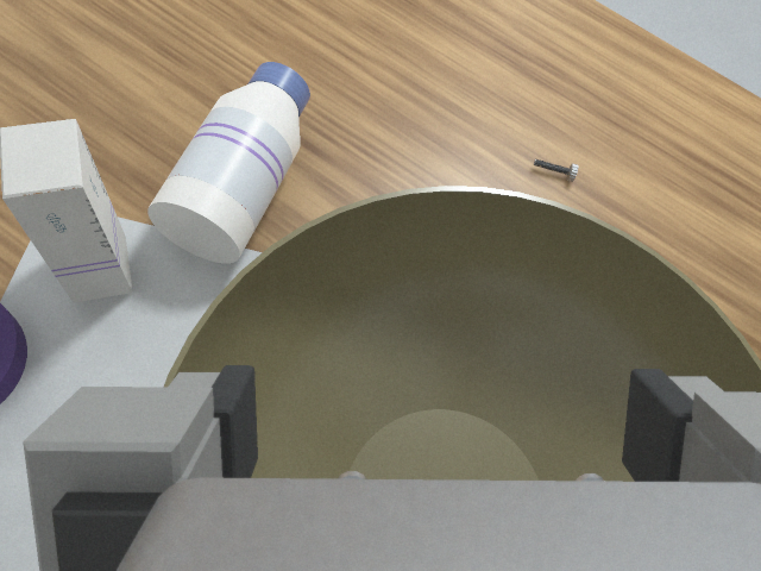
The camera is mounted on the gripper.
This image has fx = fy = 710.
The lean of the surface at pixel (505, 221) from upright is 13 degrees.
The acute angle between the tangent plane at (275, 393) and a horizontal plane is 44 degrees.
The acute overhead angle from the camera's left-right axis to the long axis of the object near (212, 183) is 69 degrees.
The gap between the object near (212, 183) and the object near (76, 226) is 1.4 cm.
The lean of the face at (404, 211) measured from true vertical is 8 degrees.
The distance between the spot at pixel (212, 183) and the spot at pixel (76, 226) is 6.1 cm.
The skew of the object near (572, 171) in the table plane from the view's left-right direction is 15 degrees.
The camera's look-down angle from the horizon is 64 degrees.
